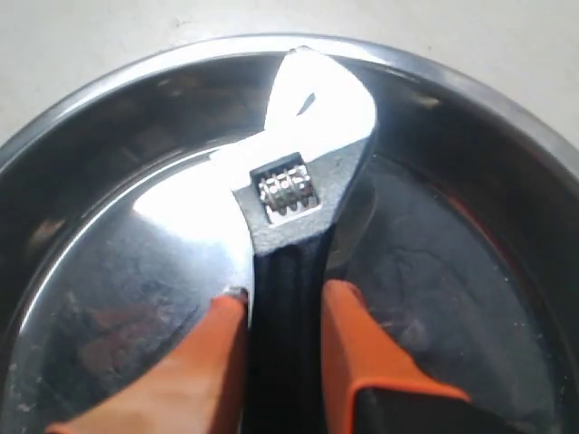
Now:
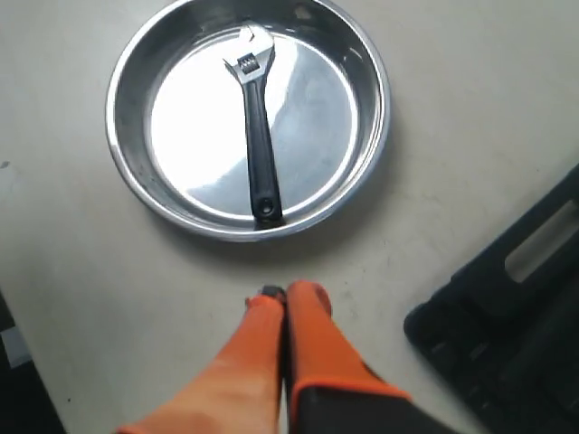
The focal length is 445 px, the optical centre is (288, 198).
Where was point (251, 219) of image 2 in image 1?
out of view
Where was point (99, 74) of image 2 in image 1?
out of view
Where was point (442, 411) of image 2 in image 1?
out of view
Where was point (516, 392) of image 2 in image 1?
out of view
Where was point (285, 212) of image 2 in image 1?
out of view
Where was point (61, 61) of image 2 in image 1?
out of view
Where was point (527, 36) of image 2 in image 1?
out of view
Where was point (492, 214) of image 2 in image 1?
out of view
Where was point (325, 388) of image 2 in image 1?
on the gripper
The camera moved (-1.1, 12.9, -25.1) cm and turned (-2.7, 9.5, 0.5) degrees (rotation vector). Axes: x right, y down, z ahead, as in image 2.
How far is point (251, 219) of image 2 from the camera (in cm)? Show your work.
Same point in image 1: out of view, so can't triangulate
Estimated depth ≈ 37.3 cm
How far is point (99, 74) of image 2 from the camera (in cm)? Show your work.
Same point in image 1: out of view, so can't triangulate
Estimated depth ≈ 42.1 cm
